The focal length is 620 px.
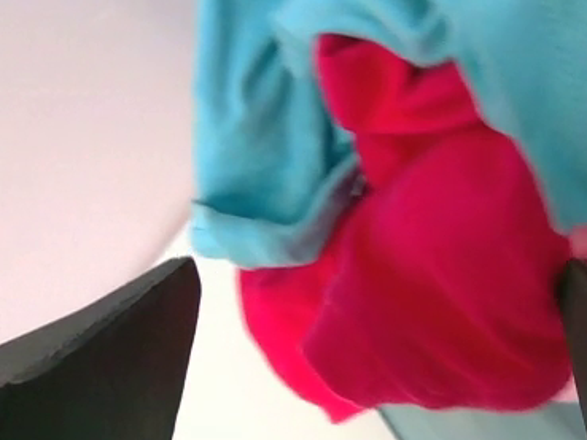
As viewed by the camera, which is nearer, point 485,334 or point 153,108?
point 485,334

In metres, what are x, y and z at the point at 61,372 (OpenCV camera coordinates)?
(-0.032, 0.021, 0.089)

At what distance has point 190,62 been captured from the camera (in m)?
0.396

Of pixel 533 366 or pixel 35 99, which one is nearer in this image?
pixel 533 366

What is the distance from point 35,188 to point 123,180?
5.2cm

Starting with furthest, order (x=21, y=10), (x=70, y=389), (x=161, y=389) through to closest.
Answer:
(x=21, y=10) > (x=161, y=389) > (x=70, y=389)

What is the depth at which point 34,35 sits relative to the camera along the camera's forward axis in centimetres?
34.9

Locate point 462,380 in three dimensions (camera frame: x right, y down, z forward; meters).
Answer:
(0.043, 0.041, 0.151)

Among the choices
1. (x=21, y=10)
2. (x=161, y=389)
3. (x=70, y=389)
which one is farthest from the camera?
(x=21, y=10)

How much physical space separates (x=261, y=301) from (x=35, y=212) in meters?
0.197

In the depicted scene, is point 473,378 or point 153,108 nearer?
point 473,378

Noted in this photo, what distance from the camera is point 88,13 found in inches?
13.90

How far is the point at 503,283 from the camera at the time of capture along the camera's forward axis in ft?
0.459

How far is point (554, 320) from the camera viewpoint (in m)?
0.140

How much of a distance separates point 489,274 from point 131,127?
12.26 inches

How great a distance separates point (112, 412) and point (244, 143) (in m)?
0.167

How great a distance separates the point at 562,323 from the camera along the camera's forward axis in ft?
0.450

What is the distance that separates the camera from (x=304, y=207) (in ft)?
0.871

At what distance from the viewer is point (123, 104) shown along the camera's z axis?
0.395 metres

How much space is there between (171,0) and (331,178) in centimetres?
17.4

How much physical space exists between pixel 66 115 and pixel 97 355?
315 millimetres

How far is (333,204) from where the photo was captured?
254mm

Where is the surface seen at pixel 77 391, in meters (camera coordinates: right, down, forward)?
(-0.031, 0.025, 0.093)
